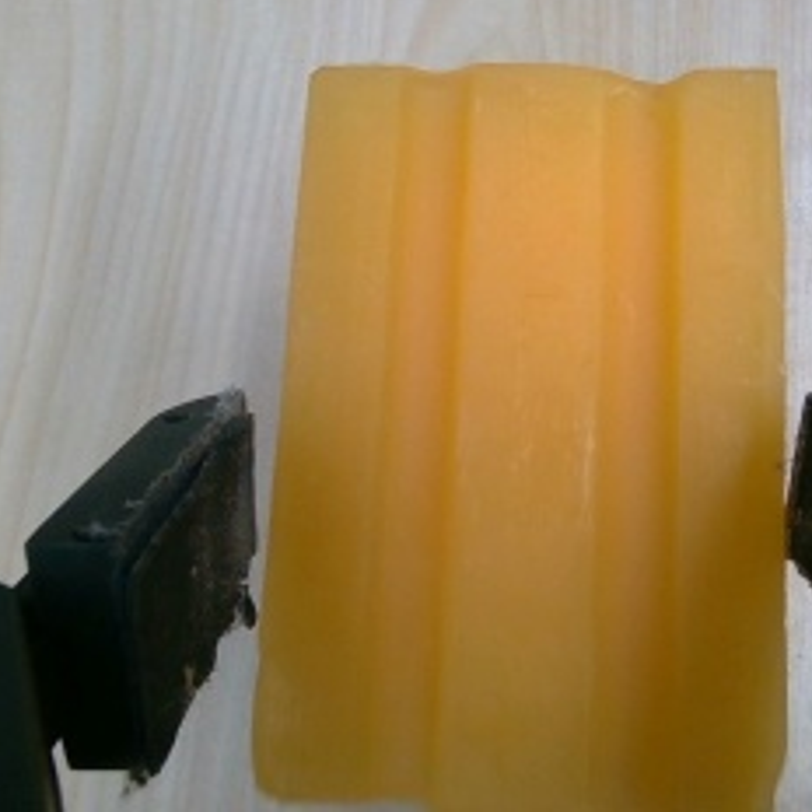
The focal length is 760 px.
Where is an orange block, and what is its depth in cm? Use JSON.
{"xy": [526, 428], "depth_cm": 10.3}
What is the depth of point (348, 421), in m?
0.105
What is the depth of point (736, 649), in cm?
9.8
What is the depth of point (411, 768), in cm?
9.9
